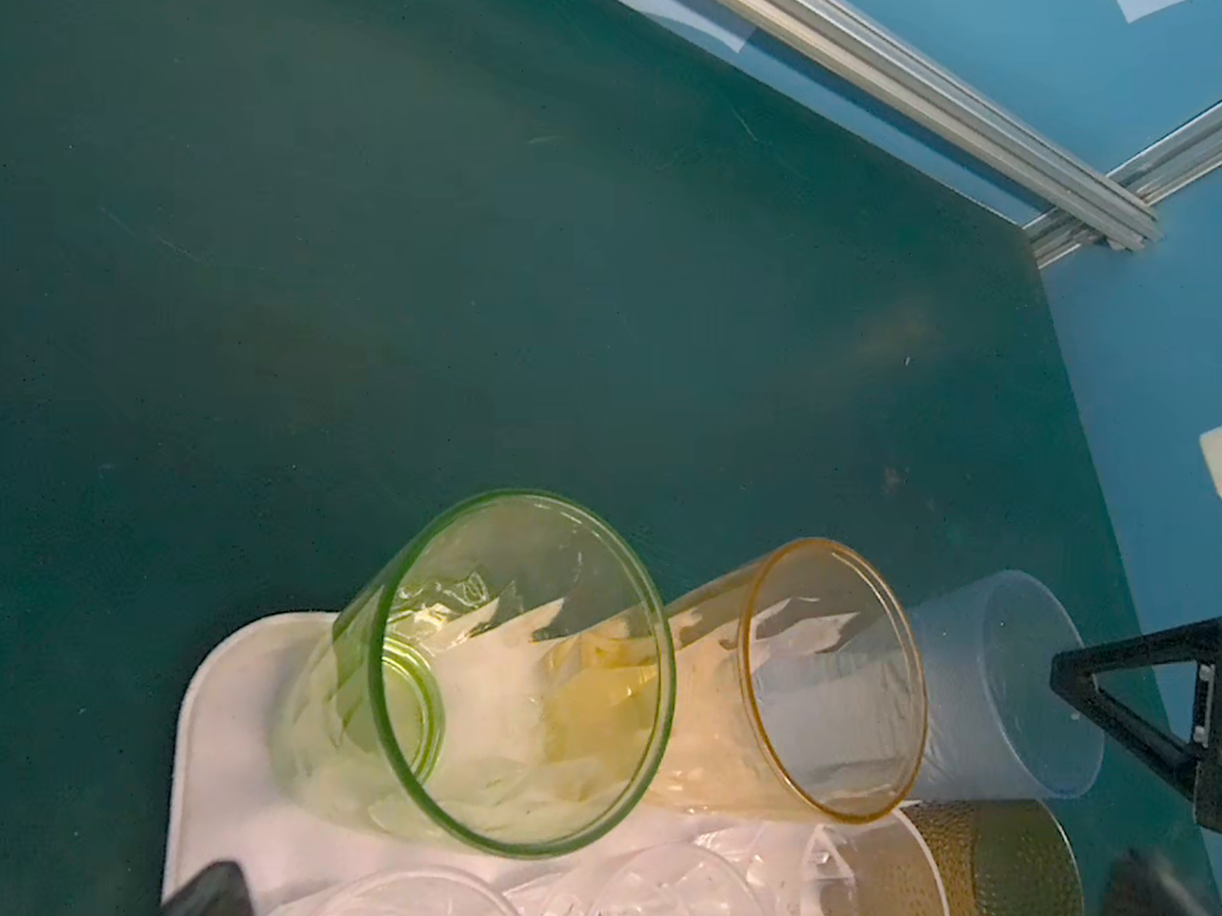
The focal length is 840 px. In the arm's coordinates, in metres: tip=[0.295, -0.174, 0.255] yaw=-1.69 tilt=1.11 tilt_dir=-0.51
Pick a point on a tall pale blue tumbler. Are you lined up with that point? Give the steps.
Tall pale blue tumbler: pixel (1014, 743)
Spot straight below the gripper: (206, 878)
Error right in the picture ≈ 0.272 m
Error up in the picture ≈ 0.046 m
Picture right, in the arm's axes = (cos(yaw), sin(yaw)) = (cos(-1.69), sin(-1.69)) = (-0.119, -0.993)
Picture up, in the arm's axes = (-sin(yaw), cos(yaw)) = (0.993, -0.119)
Move = error right × picture right + error up × picture up = 0.272 × (-0.119, -0.993) + 0.046 × (0.993, -0.119) = (0.013, -0.276) m
Goal = tip + move = (0.295, -0.174) + (0.013, -0.276) = (0.308, -0.450) m
Length of the move = √(0.013² + (-0.276)²) = 0.276 m
Lined up (within 0.02 m)? 0.276 ≥ 0.02, so no
